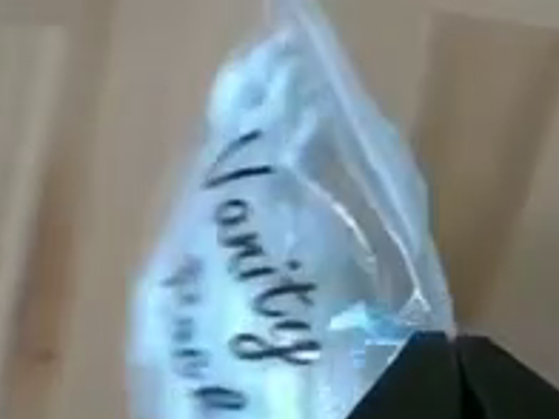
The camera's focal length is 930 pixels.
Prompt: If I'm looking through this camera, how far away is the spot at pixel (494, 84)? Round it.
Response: 21 cm

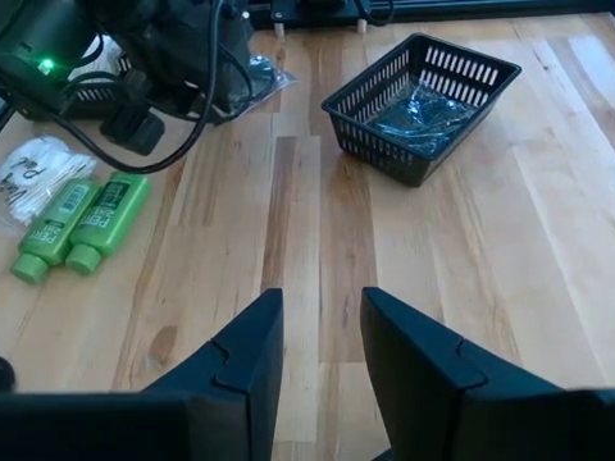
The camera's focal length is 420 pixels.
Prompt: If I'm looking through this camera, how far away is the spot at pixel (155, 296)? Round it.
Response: 31 cm

